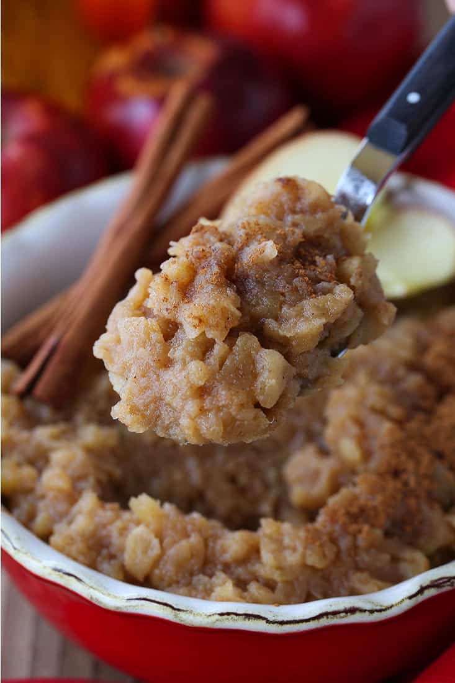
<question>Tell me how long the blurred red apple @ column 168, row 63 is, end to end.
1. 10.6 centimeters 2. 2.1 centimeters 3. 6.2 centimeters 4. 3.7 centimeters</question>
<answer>3</answer>
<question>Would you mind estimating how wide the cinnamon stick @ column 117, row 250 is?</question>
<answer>1.1 centimeters</answer>
